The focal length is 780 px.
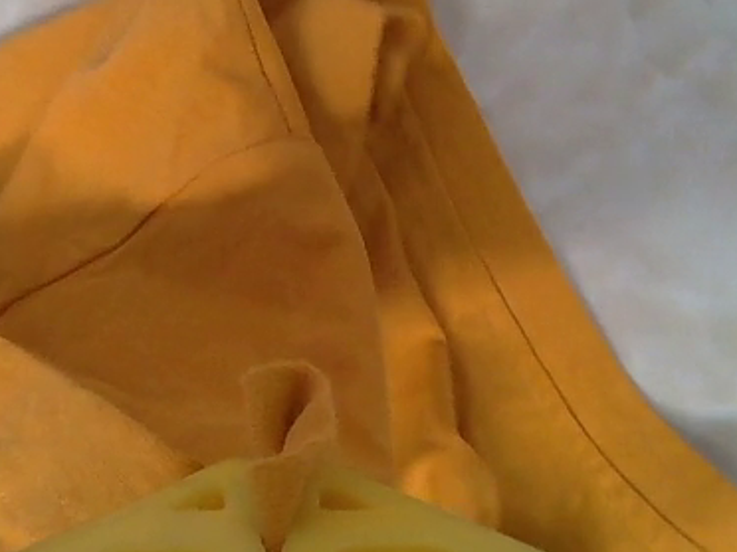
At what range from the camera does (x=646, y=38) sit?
0.203 meters

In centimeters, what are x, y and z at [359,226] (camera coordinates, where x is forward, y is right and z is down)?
(19.6, -0.3, -1.3)

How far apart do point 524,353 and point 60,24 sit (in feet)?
0.524

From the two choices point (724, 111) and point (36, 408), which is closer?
point (36, 408)

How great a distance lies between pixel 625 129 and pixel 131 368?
137 mm

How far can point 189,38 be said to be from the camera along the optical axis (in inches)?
7.28

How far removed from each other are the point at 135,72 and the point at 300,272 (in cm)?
6.6

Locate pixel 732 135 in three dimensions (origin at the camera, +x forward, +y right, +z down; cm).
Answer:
(20.0, 8.8, -3.5)

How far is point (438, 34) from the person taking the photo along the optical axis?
203mm

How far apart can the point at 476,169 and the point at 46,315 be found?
4.65 inches

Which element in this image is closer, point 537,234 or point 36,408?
point 36,408

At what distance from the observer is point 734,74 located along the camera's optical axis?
0.658 feet

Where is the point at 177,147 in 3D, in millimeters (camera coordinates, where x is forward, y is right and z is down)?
(190, -48, -32)

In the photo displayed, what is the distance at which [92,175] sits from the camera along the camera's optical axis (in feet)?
0.650

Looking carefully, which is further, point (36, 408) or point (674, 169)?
point (674, 169)

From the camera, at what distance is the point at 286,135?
0.183 meters

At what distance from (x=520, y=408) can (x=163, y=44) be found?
0.409ft

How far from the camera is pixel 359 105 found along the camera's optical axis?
192 mm

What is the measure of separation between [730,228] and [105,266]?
6.11 inches

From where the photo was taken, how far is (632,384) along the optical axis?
0.647ft

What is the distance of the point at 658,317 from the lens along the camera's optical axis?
0.656 feet
